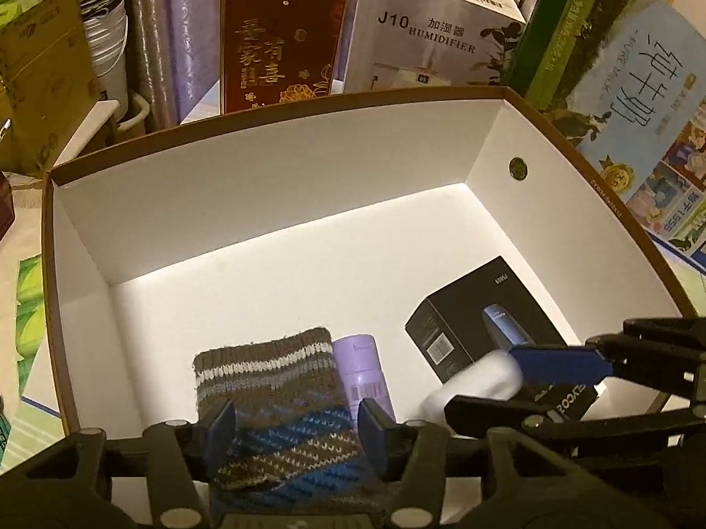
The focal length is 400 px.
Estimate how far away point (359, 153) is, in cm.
26.1
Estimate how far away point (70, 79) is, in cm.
77.4
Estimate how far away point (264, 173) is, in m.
0.241
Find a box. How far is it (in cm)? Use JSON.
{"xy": [419, 29], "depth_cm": 24.0}
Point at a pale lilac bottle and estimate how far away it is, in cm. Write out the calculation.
Position in the image: (355, 353)
Opposite edges: (343, 385), (383, 374)
Apparent size = √((383 - 343)² + (385 - 374)²) = 41 px
True size ≈ 2.5 cm
Distance = focal length · true size / apparent size = 400 · 2.5 / 41 = 24.4 cm
